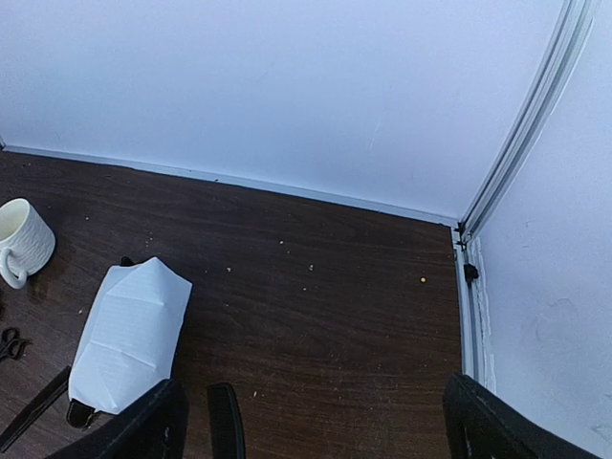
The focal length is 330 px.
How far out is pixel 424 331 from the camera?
1.283ft

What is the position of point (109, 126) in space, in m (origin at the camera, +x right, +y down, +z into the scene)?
(-0.385, -0.192, 0.519)

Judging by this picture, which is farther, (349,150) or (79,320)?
(349,150)

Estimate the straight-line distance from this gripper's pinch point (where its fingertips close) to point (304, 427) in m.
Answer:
0.27

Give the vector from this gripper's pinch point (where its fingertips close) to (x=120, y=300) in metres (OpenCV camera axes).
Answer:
(-0.196, 0.020, 0.194)

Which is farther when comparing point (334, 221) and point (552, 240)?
point (334, 221)

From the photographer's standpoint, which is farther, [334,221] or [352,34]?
[334,221]

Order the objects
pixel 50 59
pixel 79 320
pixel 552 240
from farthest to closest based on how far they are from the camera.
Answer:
pixel 50 59 → pixel 79 320 → pixel 552 240

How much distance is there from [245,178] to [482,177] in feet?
1.31

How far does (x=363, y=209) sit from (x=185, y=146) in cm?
32.7

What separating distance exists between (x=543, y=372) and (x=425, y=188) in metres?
0.33

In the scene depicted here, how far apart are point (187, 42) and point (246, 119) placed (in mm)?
150

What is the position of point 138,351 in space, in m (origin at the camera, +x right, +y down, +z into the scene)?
(-0.162, 0.117, 0.260)

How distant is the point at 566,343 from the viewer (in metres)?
0.25

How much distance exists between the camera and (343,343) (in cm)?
37.5

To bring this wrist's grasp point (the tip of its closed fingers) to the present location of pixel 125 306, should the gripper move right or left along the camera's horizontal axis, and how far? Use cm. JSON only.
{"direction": "left", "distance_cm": 18.7}

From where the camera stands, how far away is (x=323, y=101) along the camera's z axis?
1.419ft

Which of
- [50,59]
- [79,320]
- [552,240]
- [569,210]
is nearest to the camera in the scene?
[569,210]

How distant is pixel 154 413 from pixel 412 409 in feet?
1.11

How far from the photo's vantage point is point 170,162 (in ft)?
1.84

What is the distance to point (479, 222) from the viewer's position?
510 millimetres

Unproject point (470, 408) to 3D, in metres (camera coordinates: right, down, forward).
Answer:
(0.047, 0.054, 0.077)

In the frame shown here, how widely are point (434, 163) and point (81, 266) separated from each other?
1.848 feet

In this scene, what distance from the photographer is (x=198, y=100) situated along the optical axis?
0.46m

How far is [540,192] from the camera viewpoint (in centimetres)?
36.0

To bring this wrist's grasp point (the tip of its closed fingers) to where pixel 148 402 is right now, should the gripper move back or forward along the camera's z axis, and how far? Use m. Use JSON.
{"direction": "back", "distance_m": 0.017}

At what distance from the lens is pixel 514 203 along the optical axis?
42.4 cm
